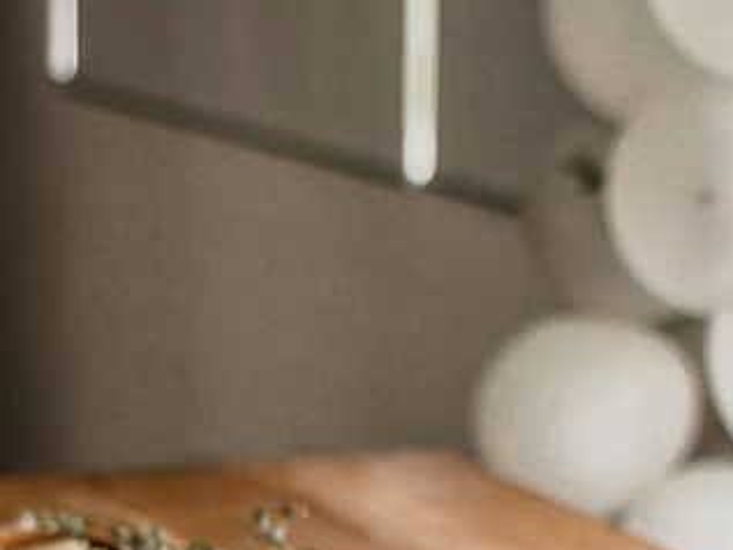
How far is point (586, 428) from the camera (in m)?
3.350
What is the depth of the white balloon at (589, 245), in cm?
338.9
